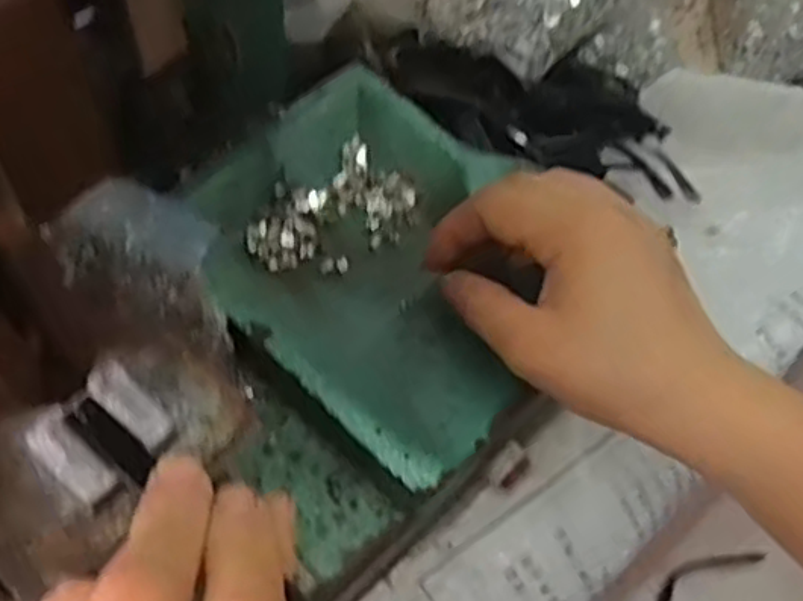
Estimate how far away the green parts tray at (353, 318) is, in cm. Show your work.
Opposite edges: (253, 136), (519, 396)
Physical size ≈ 17.4 cm
Size in pixels = √((519 - 253)² + (396 - 136)²) = 372 px
Focal length ≈ 880 px
Depth = focal length · physical size / size in pixels = 880 · 17.4 / 372 = 41.2 cm
